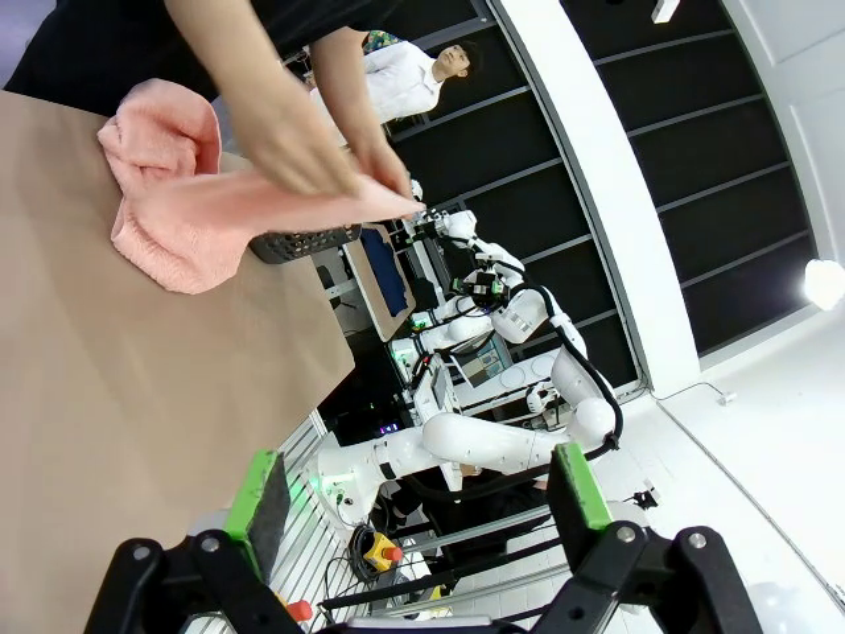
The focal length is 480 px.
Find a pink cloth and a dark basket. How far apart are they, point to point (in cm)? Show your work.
Pink cloth: at (189, 218), depth ≈ 58.0 cm
Dark basket: at (273, 247), depth ≈ 93.9 cm
Gap in the image plane ≈ 1.8 cm
Depth gap = 93.9 - 58.0 = 35.9 cm
Straight-line distance = √(gap in the image plane² + depth gap²) = √(1.8² + 35.9²) = 35.9 cm
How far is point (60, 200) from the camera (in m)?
0.444
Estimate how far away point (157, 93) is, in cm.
58.5
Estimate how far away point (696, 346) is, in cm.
428.6
